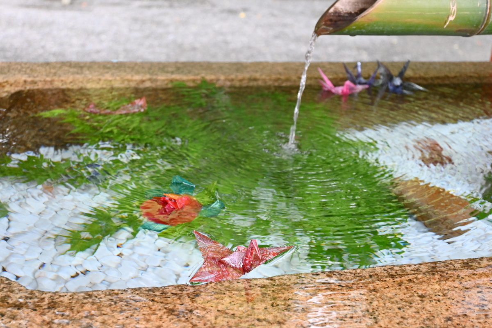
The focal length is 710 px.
How far is the pink origami crane at (230, 259) from where the picture was taken?
803 millimeters

How far is the pouring water stream from where the picture was taken?
1177 millimeters

How far is the orange flower at (171, 209) from where the picture was taken?
917 millimeters

How far is the white pebble at (23, 218) from where the picture was taken?
895 millimeters

How far is pixel (269, 160) from where the picture was taken?
1088 millimeters

How far is pixel (250, 87) from where the picture was taken?
1291 millimeters

